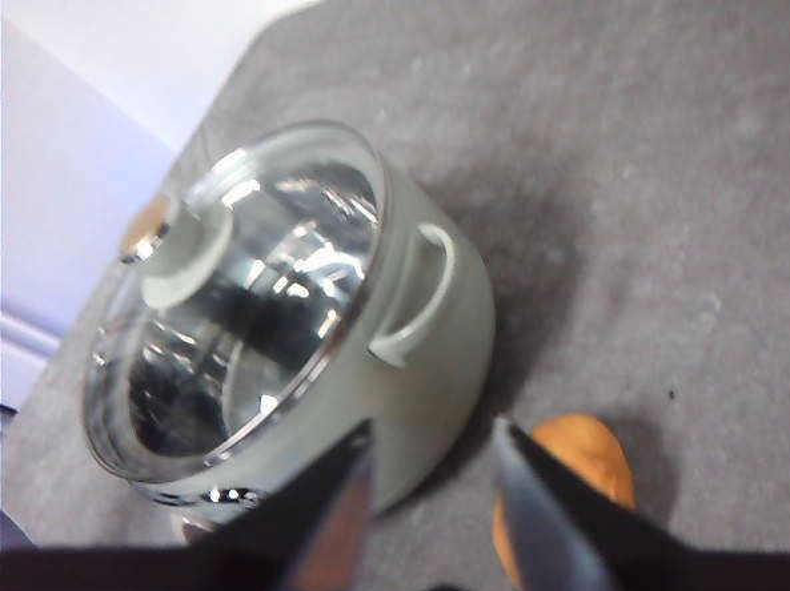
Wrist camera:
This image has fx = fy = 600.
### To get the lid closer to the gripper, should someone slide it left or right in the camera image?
right

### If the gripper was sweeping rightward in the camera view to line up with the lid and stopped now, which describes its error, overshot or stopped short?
overshot

